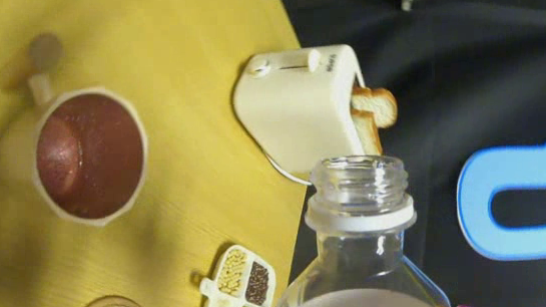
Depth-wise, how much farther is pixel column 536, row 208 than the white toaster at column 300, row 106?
4 in.
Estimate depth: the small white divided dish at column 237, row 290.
15 in.
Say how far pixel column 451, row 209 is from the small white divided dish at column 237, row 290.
18 in.
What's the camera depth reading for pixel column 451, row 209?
23 in.
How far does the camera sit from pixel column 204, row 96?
17 in.
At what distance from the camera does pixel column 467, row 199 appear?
23 in.
